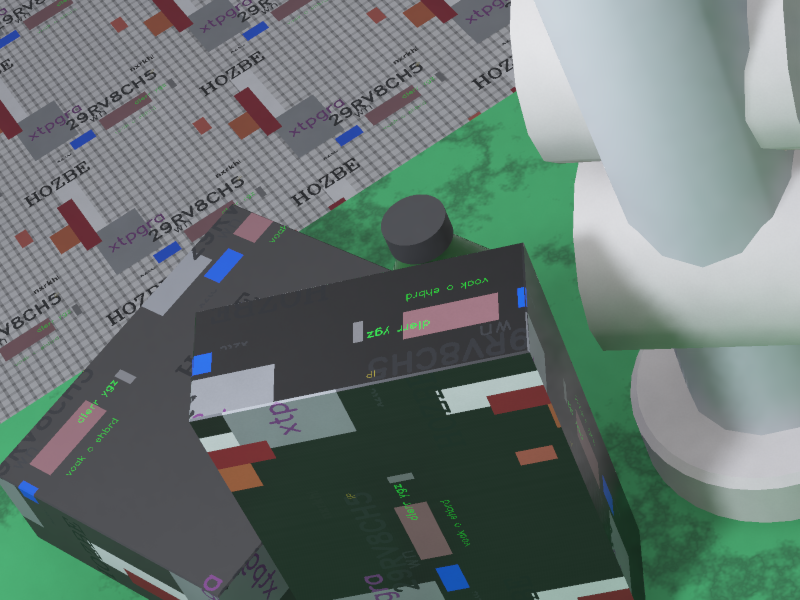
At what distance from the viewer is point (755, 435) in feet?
3.812

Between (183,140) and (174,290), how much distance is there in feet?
4.871

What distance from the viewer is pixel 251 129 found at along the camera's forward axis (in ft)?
9.027

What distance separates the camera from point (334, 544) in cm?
109.2

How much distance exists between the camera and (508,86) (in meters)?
2.671

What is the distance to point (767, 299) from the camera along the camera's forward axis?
106.5 centimetres

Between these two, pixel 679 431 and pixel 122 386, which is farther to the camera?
pixel 122 386

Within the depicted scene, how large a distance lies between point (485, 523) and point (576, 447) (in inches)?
2.24

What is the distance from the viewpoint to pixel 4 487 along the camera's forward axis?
126.7 cm

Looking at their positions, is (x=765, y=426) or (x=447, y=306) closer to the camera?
(x=447, y=306)

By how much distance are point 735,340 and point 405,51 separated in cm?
169.6

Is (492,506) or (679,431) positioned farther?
(679,431)

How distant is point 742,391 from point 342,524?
7.89 inches

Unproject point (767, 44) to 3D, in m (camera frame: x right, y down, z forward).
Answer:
(0.147, -0.102, 0.983)

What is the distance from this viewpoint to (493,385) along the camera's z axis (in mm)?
1009

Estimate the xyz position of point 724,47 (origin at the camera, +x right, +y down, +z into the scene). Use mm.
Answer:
(128, -100, 969)

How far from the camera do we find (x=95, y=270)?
2.681 m

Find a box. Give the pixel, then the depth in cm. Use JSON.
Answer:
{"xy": [415, 438], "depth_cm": 103.5}
